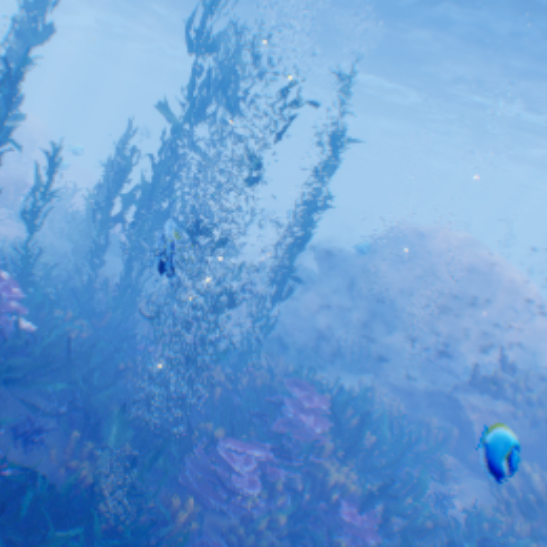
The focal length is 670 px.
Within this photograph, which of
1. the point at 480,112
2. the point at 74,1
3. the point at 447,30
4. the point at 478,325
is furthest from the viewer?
the point at 74,1

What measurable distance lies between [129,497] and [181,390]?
2.53 m

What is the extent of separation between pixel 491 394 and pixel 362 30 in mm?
19879

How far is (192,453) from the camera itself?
35.4 ft

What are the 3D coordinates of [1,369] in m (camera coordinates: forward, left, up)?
(8.79, 3.68, -1.26)

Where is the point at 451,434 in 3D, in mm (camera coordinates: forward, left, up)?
(14594, -3442, -3136)

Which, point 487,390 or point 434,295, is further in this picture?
point 434,295

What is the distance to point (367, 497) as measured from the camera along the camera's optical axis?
1080 centimetres

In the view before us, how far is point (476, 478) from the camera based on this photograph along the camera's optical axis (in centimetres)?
1394

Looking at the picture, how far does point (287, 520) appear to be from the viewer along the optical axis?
35.1 feet

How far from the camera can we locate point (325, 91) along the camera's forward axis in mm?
46681

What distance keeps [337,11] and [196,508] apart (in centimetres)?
2317

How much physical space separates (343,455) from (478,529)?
2.60 meters

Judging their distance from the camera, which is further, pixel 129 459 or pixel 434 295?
pixel 434 295

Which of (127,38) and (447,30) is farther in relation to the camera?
(127,38)

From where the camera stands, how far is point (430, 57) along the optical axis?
30.2 metres

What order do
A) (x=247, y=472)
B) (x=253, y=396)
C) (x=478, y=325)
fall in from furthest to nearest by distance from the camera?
(x=478, y=325)
(x=253, y=396)
(x=247, y=472)

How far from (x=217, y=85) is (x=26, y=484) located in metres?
9.43

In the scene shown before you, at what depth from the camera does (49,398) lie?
1005 cm

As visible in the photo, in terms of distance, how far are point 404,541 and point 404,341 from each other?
39.8 feet

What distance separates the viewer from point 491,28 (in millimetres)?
24131

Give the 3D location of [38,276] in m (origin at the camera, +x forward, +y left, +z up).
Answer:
(13.51, 4.91, -0.04)

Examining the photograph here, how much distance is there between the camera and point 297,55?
38.5 metres
